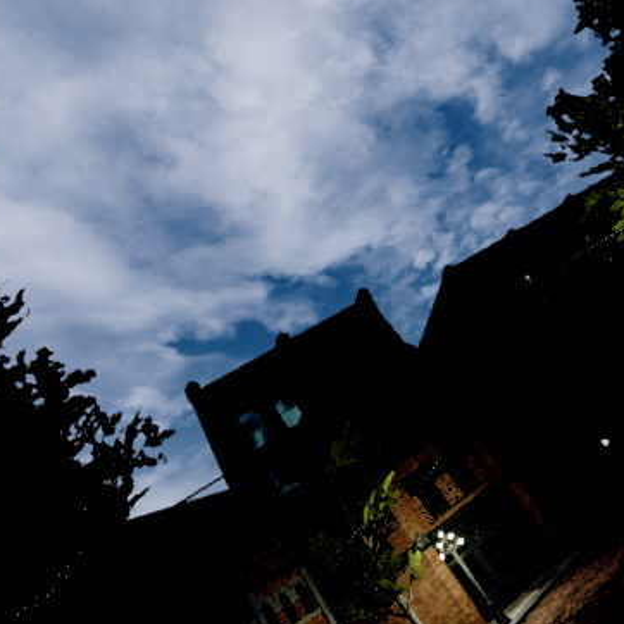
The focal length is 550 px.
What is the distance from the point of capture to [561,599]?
1800 centimetres

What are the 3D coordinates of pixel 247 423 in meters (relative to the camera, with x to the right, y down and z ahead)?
(-3.07, 5.23, 26.66)

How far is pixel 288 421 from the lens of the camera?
26710 mm

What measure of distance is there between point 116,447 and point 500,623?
15471 mm

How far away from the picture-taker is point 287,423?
26.7 m

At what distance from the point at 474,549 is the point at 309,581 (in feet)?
23.4

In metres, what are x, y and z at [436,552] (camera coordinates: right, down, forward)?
(5.26, 10.06, 23.45)

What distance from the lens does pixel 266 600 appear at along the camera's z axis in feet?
67.4

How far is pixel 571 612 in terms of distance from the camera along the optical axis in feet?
51.2

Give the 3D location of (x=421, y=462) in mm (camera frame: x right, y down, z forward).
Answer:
(5053, 6906, 25592)

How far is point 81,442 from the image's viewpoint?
19.5 ft

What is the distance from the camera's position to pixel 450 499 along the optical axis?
23.4 m

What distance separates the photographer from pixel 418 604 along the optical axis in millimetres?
22512

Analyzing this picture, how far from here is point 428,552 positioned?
23.3 m
